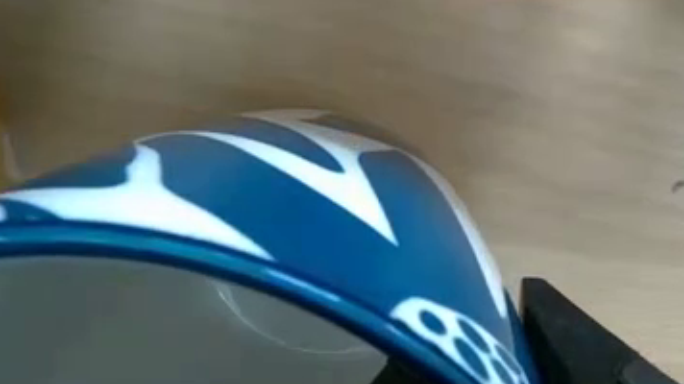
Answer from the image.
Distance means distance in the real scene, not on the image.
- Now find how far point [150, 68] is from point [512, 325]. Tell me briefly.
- Estimated: 4 inches.
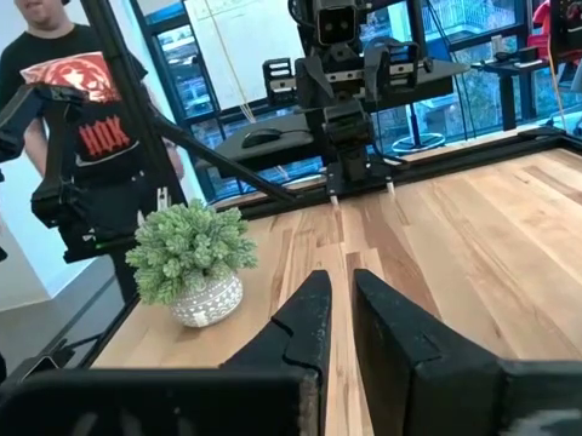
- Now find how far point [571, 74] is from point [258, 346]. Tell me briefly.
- Estimated: 151 inches.
